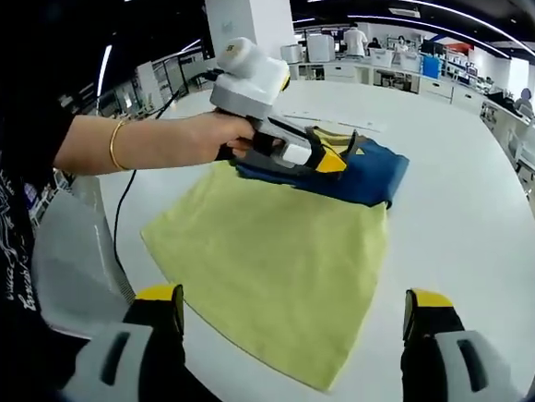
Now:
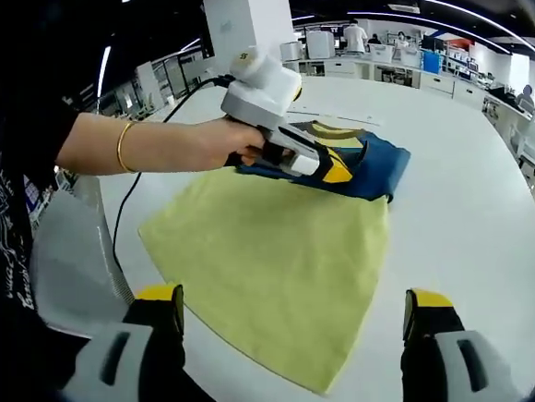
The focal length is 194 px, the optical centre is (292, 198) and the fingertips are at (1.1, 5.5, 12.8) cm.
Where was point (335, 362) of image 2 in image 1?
[337, 360]
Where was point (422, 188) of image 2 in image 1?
[421, 194]
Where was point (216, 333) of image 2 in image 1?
[219, 332]
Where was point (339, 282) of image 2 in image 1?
[340, 284]
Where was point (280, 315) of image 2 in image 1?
[283, 316]
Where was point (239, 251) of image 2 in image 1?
[241, 253]
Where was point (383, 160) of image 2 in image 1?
[383, 167]
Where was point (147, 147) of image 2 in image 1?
[144, 145]
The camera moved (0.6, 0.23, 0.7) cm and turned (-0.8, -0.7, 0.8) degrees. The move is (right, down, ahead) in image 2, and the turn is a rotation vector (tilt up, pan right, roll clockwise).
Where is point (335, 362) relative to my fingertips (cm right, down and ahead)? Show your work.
In image 1: (337, 360)
Lens distortion: too large to triangulate
Estimated depth ≈ 12.1 cm
Right of the camera ≈ 3.7 cm
Down from the camera ≈ 14.1 cm
From the fingertips = (right, down, depth) − fingertips = (3.7, 14.1, 12.1) − (1.1, 5.5, 12.8) = (2.6, 8.6, -0.7) cm
Is that point where the fingertips would close? no
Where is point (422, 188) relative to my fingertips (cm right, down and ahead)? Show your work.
In image 1: (421, 194)
Lens distortion: too large to triangulate
Estimated depth ≈ 25.1 cm
Right of the camera ≈ 20.2 cm
Down from the camera ≈ -1.7 cm
From the fingertips = (right, down, depth) − fingertips = (20.2, -1.7, 25.1) − (1.1, 5.5, 12.8) = (19.1, -7.2, 12.3) cm
Is that point where the fingertips would close? no
